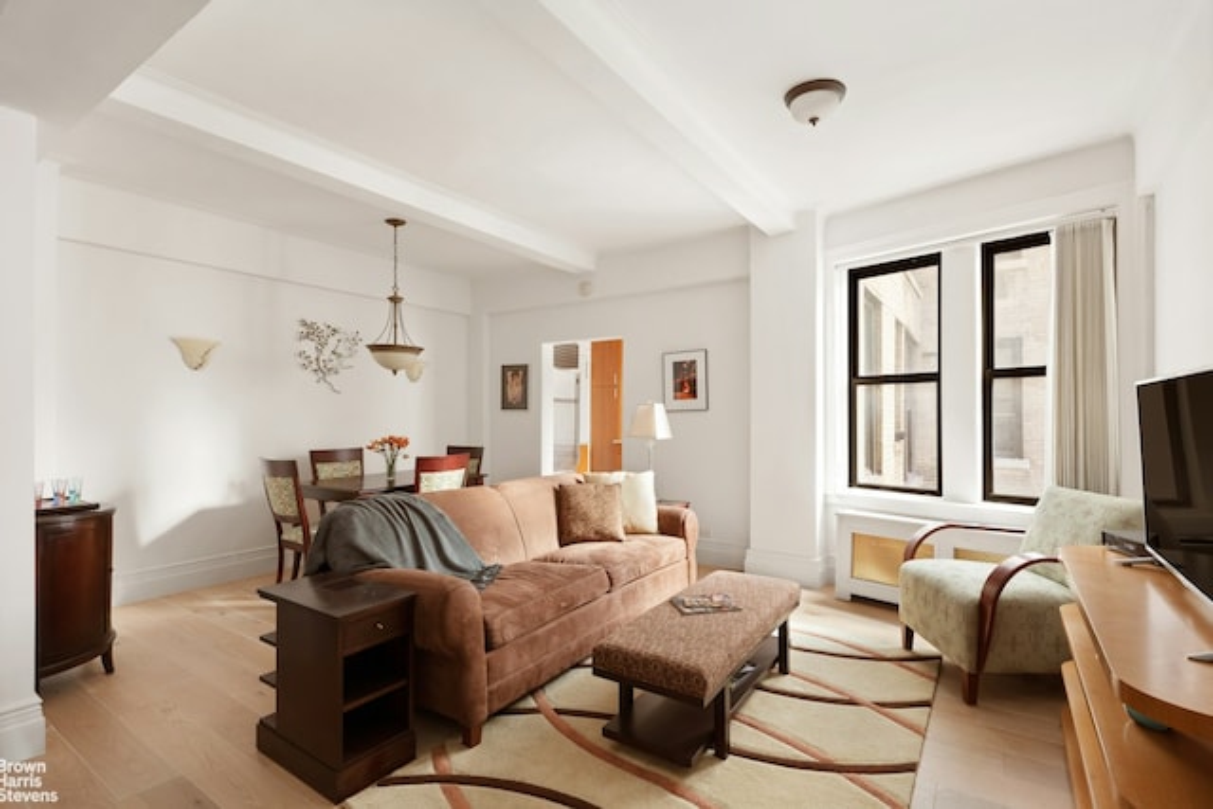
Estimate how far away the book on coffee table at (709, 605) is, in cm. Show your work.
Opposite edges: (671, 605), (737, 606)
Actual size ≈ 29.8 cm
Size in the image = √((737 - 671)² + (606 - 605)²) = 66 px
Focal length ≈ 610 px
Distance = focal length · actual size / size in the image = 610 · 29.8 / 66 = 275.4 cm
